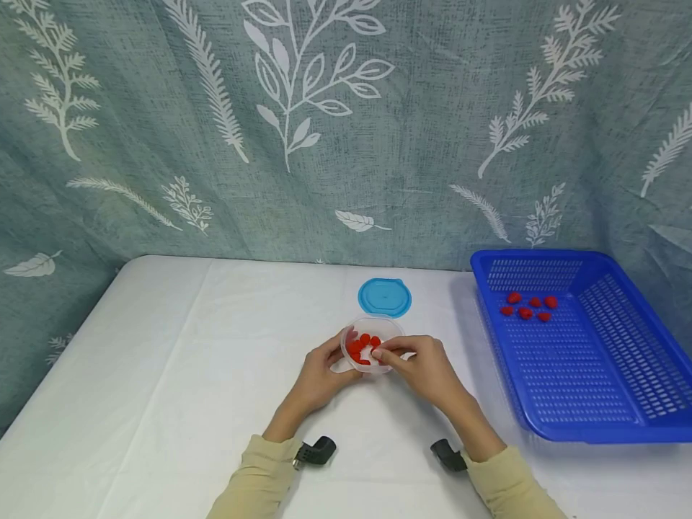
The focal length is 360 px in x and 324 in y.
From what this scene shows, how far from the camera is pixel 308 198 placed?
23.13 inches

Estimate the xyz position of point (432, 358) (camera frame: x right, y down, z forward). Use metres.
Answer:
(0.112, 0.143, 0.459)

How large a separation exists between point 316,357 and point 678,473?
20.87 inches

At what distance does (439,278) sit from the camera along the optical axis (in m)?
0.73

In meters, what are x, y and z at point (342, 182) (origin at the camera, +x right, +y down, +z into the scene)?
(-0.005, -0.132, 0.553)

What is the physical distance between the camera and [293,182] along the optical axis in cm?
56.5

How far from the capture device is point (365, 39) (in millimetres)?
406

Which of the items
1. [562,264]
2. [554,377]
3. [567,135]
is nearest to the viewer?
[567,135]

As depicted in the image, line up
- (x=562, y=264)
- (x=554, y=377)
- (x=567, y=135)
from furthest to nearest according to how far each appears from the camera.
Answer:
(x=562, y=264) → (x=554, y=377) → (x=567, y=135)

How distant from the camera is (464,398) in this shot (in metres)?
0.44

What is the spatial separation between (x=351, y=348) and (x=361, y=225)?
0.23 m

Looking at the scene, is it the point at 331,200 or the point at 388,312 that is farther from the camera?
the point at 388,312

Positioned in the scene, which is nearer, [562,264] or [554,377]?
[554,377]

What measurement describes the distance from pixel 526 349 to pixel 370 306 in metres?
0.28

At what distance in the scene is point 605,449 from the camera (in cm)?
50.0

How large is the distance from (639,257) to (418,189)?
0.41 metres

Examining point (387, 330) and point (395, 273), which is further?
point (395, 273)

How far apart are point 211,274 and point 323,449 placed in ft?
1.39

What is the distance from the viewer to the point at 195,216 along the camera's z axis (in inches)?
26.15

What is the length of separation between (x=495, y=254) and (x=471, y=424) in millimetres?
340

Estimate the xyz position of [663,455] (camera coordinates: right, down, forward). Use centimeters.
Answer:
(45.4, 31.2, 49.3)

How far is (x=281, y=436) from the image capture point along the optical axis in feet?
1.52

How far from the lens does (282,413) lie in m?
0.48
